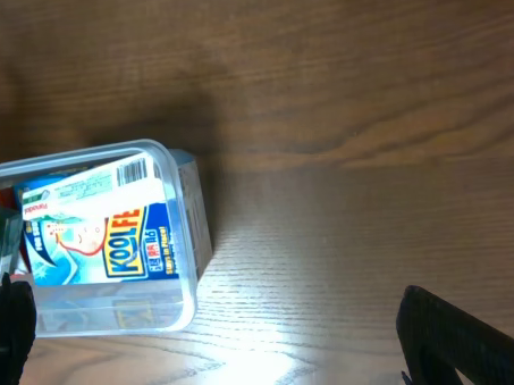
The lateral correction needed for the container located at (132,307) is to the left.
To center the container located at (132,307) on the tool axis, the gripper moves 3 inches to the left and 6 inches down.
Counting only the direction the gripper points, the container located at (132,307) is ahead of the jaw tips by 6 inches.
